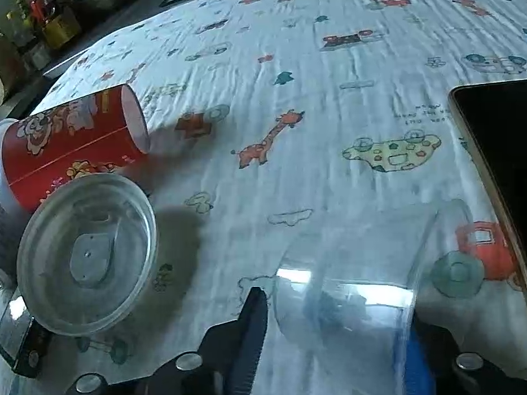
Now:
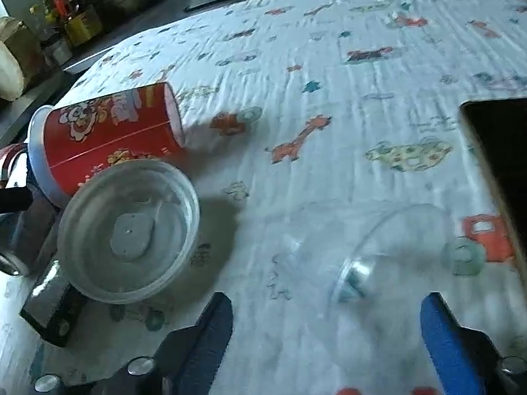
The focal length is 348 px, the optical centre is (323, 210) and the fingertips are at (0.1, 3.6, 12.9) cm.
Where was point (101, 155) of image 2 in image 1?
[59, 168]
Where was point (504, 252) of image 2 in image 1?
[505, 267]
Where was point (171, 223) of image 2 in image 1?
[131, 243]
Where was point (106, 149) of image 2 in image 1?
[65, 161]
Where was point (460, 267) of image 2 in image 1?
[455, 288]
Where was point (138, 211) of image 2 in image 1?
[97, 231]
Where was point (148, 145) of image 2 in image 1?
[107, 154]
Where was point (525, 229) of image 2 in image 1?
out of view
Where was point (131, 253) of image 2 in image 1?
[91, 278]
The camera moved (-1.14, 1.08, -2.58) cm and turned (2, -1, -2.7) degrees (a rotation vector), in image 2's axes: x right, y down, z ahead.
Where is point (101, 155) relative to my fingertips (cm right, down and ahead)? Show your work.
In image 1: (59, 168)
Lens distortion: too large to triangulate
Depth by eye ≈ 21.4 cm
Right of the camera ≈ -16.2 cm
Down from the camera ≈ -4.0 cm
From the fingertips = (right, down, depth) - fingertips = (-16.2, -4.0, 21.4) - (0.1, 3.6, 12.9) = (-16.3, -7.6, 8.5) cm
Between the fingers? no
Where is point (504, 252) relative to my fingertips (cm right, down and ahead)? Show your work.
In image 1: (505, 267)
Lens distortion: large, but it has little effect on this depth
With the camera's turn undone = (505, 267) rotated by (-2, 1, 2.7) degrees = (511, 289)
Shift in y = 289 - 252 = 37 px
Pixels from centre = 289 - 210 = 79 px
Depth = (focal length × move down - pixels from centre × move ahead) / shift = (348 × 1.08 - 79 × (-2.58)) / 37 = (375.84 - (-203.82)) / 37 = 579.66 / 37 = 15.7 cm
Right of the camera ≈ 9.0 cm
Down from the camera ≈ 2.1 cm
From the fingertips = (right, down, depth) - fingertips = (9.0, 2.1, 15.7) - (0.1, 3.6, 12.9) = (8.9, -1.5, 2.8) cm
Between the fingers? no
